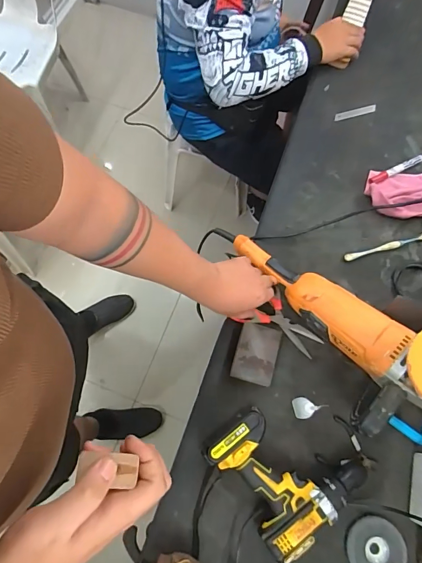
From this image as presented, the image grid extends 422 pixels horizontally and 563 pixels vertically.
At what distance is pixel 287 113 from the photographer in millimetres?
1333

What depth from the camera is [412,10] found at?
97.2 cm

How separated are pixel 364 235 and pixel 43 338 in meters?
0.651

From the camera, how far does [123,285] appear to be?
1.457 metres

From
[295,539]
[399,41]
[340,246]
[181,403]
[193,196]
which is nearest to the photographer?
[295,539]

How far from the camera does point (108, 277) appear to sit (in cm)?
144.8

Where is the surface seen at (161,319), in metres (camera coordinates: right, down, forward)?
(-0.198, 0.153, 1.448)

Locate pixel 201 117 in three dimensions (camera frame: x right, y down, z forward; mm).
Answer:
(-27, -465, 1057)

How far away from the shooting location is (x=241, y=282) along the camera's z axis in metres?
0.594

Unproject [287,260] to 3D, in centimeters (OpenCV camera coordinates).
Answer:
(15.1, -4.1, 74.3)

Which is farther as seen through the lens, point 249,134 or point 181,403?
point 181,403

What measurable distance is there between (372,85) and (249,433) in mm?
830

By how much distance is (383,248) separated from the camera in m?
0.749

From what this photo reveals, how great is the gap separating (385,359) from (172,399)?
3.119ft

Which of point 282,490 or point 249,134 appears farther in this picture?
point 249,134

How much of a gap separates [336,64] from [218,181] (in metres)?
0.736

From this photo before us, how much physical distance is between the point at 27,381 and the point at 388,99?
3.129ft

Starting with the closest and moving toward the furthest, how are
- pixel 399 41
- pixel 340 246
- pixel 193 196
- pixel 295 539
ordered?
pixel 295 539, pixel 340 246, pixel 399 41, pixel 193 196

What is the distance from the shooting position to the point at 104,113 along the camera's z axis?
180.8 centimetres

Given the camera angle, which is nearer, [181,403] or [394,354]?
[394,354]

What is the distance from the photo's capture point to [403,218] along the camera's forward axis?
77.1 cm

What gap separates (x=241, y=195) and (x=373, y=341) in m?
1.096

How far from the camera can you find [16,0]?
1.374 meters
